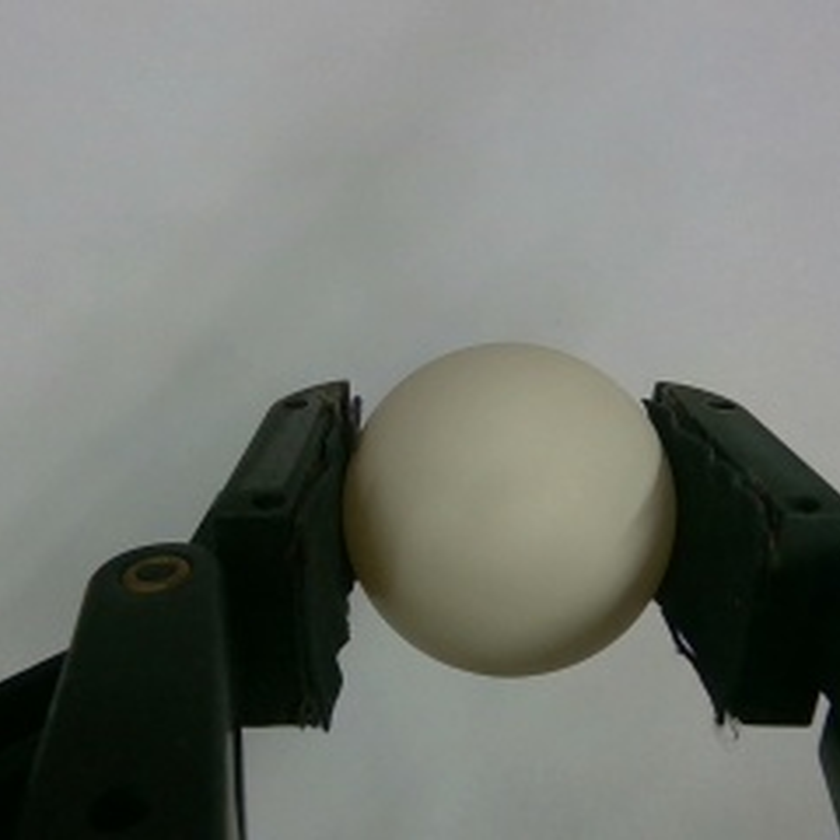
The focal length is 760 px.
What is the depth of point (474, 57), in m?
0.25
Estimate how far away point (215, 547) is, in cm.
7.8
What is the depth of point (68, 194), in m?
0.23
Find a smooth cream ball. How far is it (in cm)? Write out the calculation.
Pixel: (509, 505)
Edges: (344, 509), (673, 509)
Size in the image = 673 − 344 = 329 px
True size ≈ 3.9 cm
Depth = focal length × true size ÷ size in the image = 760 × 3.9 ÷ 329 = 9.0 cm
